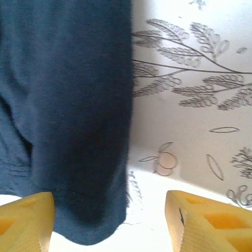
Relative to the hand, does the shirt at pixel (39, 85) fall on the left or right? For alignment with the shirt at pixel (39, 85), the direction of travel is left.
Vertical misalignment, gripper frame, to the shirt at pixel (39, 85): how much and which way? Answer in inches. In the gripper's frame, the shirt at pixel (39, 85) sits relative to its pointing line, up or down, at 1.7 inches up.
